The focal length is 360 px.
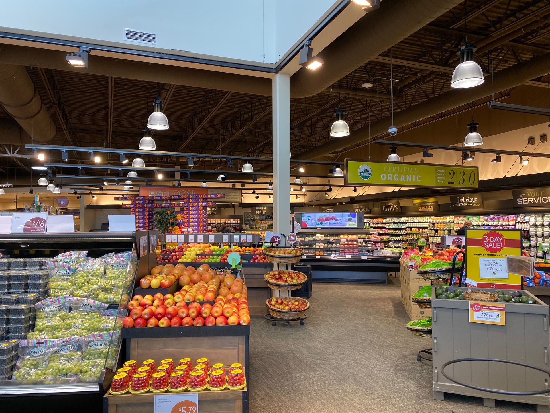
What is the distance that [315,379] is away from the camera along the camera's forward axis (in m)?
3.70

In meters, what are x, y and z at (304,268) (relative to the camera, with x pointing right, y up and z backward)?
(0.64, -1.35, -7.71)

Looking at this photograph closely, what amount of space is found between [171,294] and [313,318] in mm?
3478

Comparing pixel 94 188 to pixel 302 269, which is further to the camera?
pixel 94 188

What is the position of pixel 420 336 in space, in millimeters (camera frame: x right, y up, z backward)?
(1827, -1632, -4477)

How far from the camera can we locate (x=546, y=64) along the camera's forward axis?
671 cm

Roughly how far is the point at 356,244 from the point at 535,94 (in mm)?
7164

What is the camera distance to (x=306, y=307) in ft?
18.0

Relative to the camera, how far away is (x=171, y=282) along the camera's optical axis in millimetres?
3375

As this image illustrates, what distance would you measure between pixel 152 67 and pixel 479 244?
6.15m

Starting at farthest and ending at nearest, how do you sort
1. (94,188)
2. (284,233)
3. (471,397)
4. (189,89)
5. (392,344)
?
(94,188), (189,89), (284,233), (392,344), (471,397)

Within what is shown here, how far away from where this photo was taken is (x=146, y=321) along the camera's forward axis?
2816 mm

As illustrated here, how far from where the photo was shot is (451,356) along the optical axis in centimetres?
326

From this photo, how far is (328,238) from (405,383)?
6.97 meters

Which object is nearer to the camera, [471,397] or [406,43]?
[471,397]

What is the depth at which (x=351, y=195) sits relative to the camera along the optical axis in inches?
824

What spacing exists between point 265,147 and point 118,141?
6.75m

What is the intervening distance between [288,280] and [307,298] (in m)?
2.41

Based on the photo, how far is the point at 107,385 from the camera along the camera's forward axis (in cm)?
244

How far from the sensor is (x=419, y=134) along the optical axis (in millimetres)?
15398

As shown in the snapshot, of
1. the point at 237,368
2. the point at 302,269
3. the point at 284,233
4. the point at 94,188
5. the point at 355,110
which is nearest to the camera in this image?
the point at 237,368

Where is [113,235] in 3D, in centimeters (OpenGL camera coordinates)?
(-148, -26, -326)

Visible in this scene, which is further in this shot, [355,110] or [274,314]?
[355,110]
